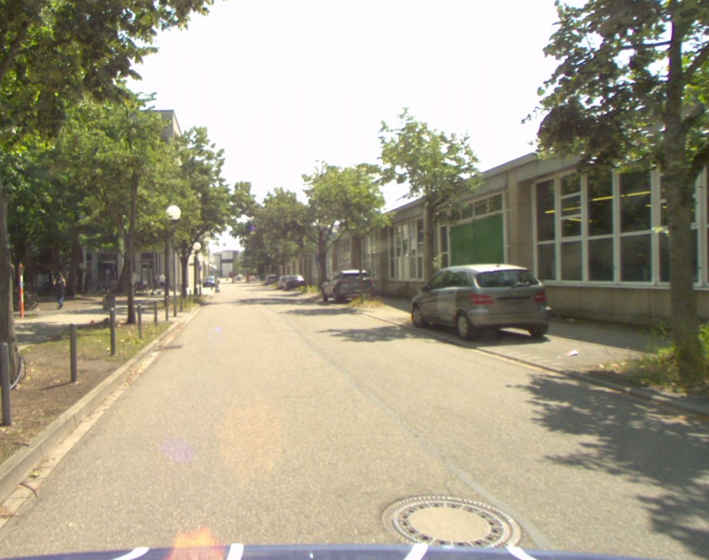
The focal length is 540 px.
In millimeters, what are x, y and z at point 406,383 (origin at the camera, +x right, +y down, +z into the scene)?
(636, 1490, 8161)

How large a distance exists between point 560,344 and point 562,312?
16.5 feet

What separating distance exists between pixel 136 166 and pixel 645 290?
12.1 meters

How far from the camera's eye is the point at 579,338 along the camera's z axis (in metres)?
12.6

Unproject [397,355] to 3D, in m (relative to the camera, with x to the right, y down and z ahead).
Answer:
(0.68, 1.43, 10.74)

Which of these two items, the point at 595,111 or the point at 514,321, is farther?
the point at 514,321

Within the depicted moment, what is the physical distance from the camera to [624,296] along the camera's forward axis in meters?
14.3

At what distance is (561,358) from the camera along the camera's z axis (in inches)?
397

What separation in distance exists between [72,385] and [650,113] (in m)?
9.66

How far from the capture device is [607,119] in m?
9.24

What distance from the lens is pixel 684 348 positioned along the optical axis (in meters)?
7.94

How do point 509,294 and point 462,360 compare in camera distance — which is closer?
point 462,360

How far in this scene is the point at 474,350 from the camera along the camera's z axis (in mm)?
11464

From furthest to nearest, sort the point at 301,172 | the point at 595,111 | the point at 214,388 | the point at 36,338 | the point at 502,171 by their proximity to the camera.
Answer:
the point at 301,172 > the point at 502,171 > the point at 36,338 > the point at 595,111 > the point at 214,388

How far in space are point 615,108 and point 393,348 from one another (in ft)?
18.6

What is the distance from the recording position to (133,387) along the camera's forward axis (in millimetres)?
7730

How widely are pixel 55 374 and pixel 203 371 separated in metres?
2.42

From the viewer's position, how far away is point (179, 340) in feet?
43.7

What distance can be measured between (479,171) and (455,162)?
770mm

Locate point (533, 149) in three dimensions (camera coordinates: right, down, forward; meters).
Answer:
(2.80, -2.18, 9.90)

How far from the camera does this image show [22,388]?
6.64 meters

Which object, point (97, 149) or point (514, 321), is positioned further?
point (97, 149)

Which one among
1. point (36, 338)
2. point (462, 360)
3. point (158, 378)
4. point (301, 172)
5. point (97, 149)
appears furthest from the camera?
point (301, 172)
